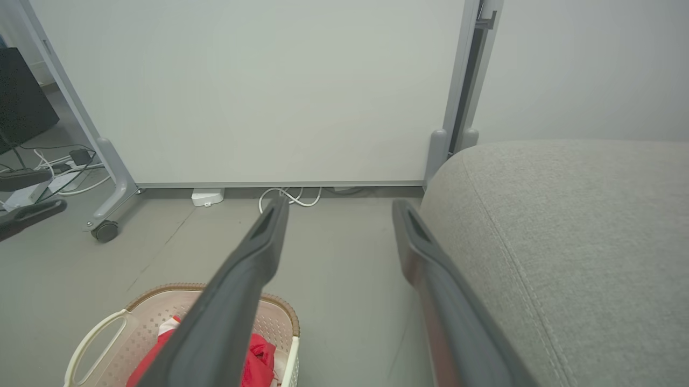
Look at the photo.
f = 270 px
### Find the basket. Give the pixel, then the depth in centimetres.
column 134, row 316, 41 centimetres

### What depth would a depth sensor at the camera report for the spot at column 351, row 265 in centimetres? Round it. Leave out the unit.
64

